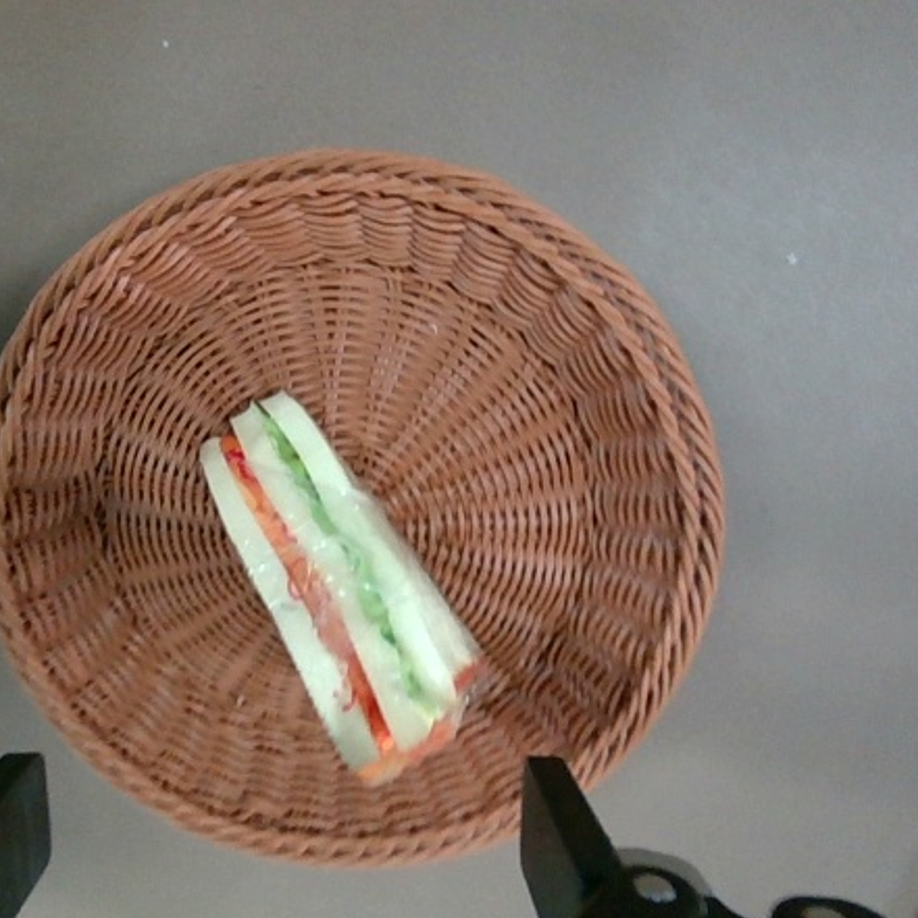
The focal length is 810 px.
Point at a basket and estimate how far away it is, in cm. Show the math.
Location: (486, 367)
Endpoints: (347, 153), (347, 862)
Apparent size = 862 - 153 = 709 px
Real size ≈ 28.8 cm
Distance = focal length × real size / apparent size = 810 × 28.8 / 709 = 32.9 cm
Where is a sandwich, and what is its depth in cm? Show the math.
Location: (384, 658)
Endpoints: (272, 618), (406, 545)
Apparent size = √((406 - 272)² + (618 - 545)²) = 153 px
Real size ≈ 5.4 cm
Distance = focal length × real size / apparent size = 810 × 5.4 / 153 = 28.6 cm
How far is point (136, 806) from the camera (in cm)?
41.8
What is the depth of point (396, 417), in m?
0.336
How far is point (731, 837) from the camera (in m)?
0.403
